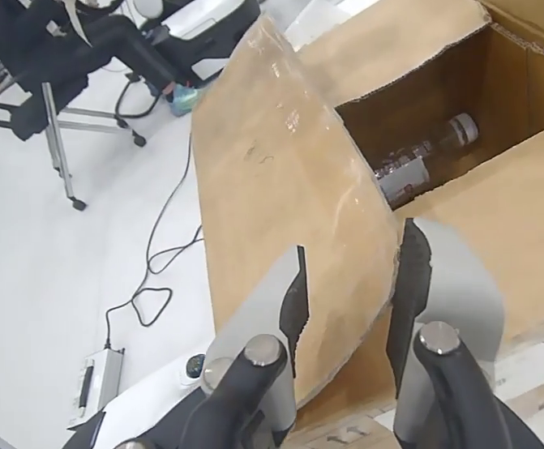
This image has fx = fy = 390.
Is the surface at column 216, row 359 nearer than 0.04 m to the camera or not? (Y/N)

N

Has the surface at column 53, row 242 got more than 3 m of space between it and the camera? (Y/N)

N

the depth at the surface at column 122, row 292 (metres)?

The depth is 1.63 m.

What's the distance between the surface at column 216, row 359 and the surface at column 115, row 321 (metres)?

1.59 m or so.

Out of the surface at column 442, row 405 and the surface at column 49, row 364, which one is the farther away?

The surface at column 49, row 364 is more distant.

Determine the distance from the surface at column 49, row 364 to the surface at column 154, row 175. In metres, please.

Around 0.93 m.

